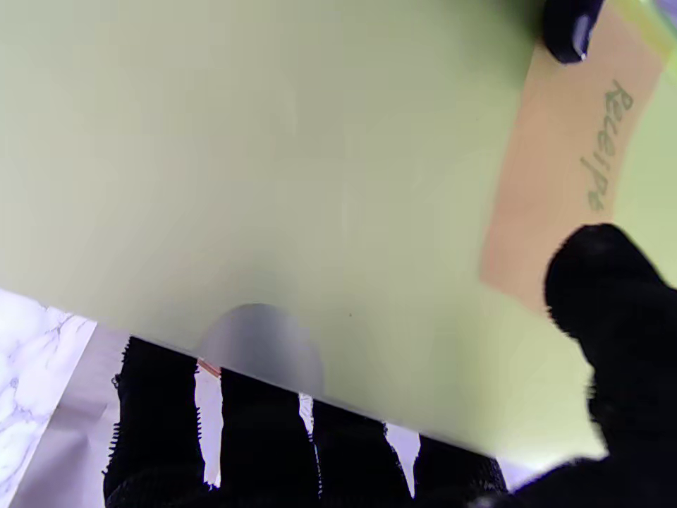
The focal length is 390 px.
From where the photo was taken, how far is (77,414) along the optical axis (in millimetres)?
508

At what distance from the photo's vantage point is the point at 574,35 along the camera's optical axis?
0.150 meters

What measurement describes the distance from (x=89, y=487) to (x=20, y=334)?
0.887ft

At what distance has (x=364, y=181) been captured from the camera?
0.126 metres

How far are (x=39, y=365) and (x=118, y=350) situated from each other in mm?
238

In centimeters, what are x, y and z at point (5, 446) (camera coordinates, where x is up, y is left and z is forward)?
(-17.2, 29.6, 35.0)

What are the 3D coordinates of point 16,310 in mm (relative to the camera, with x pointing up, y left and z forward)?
(-44, 246, 304)

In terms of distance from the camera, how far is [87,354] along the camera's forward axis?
560 mm

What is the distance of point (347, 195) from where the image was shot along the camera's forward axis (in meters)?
0.123

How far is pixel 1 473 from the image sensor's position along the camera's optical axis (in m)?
0.361

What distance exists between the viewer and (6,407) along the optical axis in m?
0.334

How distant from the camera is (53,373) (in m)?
0.387

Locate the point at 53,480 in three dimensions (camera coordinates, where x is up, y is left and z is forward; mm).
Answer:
(-265, 333, 458)

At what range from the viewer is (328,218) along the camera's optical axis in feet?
0.398
